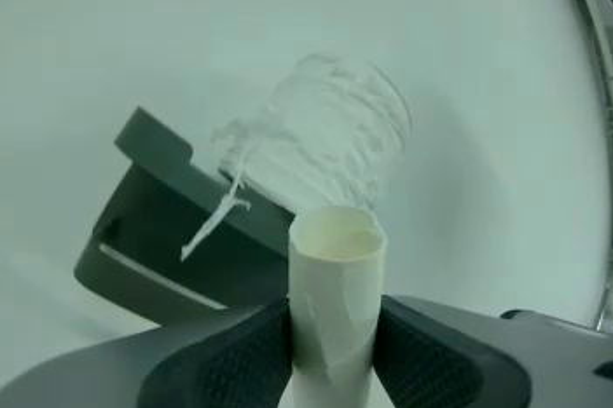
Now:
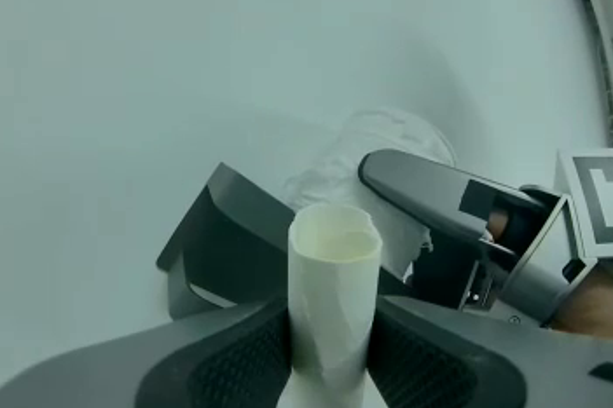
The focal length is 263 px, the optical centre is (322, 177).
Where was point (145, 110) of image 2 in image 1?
[84, 73]
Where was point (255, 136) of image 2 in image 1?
[195, 98]
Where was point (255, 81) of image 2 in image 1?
[196, 41]
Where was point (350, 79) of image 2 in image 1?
[302, 41]
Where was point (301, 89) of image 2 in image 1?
[246, 50]
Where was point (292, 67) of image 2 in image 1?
[236, 28]
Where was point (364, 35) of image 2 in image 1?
out of view
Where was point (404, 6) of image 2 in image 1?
out of view
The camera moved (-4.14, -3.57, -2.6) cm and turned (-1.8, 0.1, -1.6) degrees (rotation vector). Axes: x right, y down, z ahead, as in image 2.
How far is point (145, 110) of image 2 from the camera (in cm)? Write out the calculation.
In image 1: (84, 73)
Lens distortion: too large to triangulate
Estimated depth: about 16.7 cm
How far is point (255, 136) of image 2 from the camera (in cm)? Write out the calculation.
In image 1: (195, 98)
Lens distortion: too large to triangulate
Estimated depth: about 20.8 cm
